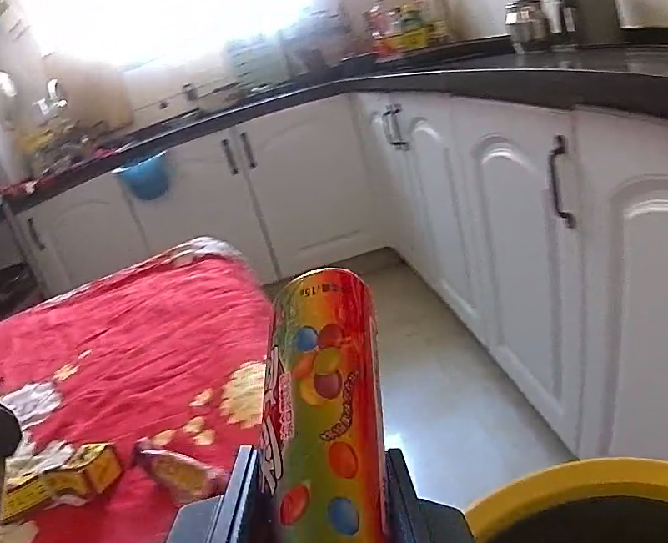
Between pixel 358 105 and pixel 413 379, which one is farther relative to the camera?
pixel 358 105

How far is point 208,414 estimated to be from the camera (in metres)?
0.383

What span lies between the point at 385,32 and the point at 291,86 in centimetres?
42.3

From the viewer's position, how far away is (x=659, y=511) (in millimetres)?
272

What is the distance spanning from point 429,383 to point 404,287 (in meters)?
0.530

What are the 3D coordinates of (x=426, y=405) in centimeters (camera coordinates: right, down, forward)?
(22.5, 32.0, 119.2)

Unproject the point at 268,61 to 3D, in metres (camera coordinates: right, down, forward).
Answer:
(-0.274, -0.924, 2.095)

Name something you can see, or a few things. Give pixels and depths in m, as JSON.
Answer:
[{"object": "red candy tube", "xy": [325, 424], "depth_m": 0.103}]

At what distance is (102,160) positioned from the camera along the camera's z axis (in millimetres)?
1602

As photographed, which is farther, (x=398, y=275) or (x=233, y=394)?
(x=398, y=275)

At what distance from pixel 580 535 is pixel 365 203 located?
5.232 ft

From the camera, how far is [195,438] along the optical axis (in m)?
0.360

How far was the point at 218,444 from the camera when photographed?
0.349 meters

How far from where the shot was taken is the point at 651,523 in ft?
0.903

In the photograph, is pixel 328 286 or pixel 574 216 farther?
pixel 574 216

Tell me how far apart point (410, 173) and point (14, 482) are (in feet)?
3.989

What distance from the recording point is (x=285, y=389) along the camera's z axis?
11.2cm

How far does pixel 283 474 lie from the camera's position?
0.320 feet
